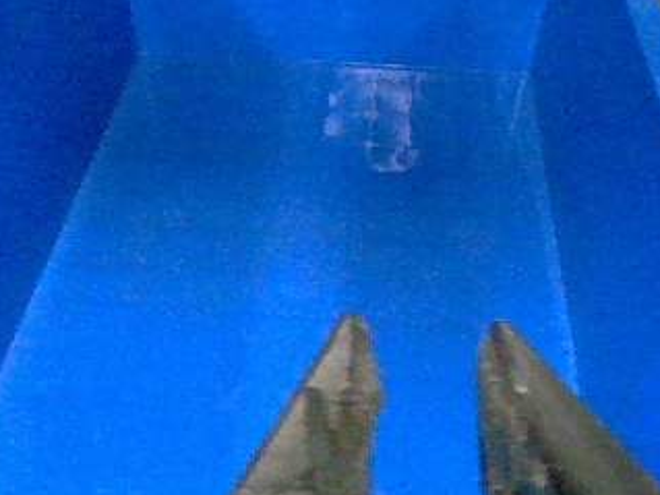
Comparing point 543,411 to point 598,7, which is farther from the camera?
point 598,7

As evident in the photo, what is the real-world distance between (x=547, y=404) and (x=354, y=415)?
19 mm

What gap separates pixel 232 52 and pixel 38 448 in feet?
1.189

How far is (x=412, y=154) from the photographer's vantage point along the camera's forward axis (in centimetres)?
59.9

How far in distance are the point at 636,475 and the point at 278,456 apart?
0.032m

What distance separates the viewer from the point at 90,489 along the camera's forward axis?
41.6cm

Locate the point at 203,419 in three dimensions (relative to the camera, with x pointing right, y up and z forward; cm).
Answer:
(-6.6, -8.9, 44.3)

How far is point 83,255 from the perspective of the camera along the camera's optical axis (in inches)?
20.64

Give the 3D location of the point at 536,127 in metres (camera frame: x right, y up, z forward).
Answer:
(0.156, 0.090, 0.613)

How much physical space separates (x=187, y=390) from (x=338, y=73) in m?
0.315

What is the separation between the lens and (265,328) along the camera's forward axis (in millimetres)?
488

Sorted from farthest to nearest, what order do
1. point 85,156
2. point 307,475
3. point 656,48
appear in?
point 85,156 → point 656,48 → point 307,475

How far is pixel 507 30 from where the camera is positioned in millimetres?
643

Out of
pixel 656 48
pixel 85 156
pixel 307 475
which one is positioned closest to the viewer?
pixel 307 475

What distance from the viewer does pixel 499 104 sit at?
0.639 meters

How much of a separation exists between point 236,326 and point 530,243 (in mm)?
197

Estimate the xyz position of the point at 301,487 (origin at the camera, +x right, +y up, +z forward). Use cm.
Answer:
(-0.2, -2.0, 7.2)

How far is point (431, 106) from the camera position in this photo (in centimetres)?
63.7

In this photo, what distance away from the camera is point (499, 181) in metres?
0.580

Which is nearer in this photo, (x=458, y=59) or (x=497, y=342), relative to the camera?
(x=497, y=342)

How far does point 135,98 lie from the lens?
0.642 m

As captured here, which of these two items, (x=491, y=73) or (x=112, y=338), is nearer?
(x=112, y=338)

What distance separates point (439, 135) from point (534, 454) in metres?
0.546
